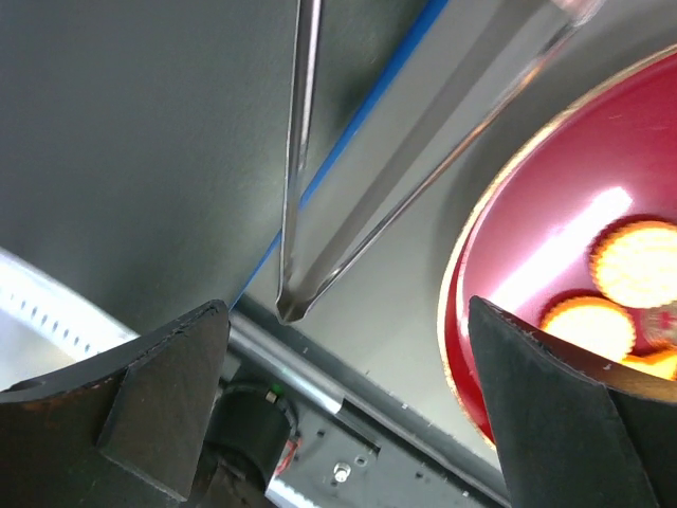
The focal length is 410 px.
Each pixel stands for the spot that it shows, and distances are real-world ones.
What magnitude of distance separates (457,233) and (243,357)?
189 mm

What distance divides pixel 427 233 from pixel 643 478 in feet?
0.632

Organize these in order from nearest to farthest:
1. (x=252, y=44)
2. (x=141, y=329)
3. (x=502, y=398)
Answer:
(x=502, y=398) < (x=252, y=44) < (x=141, y=329)

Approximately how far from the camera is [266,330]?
328mm

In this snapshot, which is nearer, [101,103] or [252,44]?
[252,44]

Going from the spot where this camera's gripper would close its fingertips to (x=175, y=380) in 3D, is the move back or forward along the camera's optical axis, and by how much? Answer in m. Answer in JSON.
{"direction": "back", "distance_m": 0.045}

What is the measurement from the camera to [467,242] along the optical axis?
231 mm

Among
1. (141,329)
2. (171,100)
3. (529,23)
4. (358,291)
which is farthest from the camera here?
(141,329)

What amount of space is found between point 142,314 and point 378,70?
0.239 meters

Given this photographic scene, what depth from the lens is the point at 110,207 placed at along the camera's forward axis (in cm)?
27.5

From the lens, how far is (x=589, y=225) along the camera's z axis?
22.4cm

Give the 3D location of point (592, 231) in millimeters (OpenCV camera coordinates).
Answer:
(136, -13, 225)

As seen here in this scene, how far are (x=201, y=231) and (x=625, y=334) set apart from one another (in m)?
0.264

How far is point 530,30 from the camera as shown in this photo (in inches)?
7.69

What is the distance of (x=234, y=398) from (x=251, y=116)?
199 millimetres

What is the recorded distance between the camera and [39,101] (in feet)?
0.824

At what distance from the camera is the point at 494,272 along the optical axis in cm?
24.8

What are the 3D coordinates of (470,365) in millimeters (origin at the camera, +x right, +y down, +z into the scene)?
(85, 75, 278)

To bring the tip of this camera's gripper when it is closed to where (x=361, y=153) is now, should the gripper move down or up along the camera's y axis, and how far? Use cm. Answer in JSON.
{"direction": "up", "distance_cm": 7.7}

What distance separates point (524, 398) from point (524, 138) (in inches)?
6.25

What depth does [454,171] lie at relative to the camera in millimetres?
231

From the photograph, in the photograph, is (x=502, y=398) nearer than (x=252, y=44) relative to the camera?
Yes

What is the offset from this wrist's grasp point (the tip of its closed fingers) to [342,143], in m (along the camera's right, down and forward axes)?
(-0.002, -0.082, 0.085)

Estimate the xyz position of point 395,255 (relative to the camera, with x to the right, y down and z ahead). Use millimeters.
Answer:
(32, 1, 260)

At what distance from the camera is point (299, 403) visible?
32.7 cm

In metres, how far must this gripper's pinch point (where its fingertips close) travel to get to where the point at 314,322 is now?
0.151

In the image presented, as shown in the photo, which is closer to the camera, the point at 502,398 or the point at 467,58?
the point at 502,398
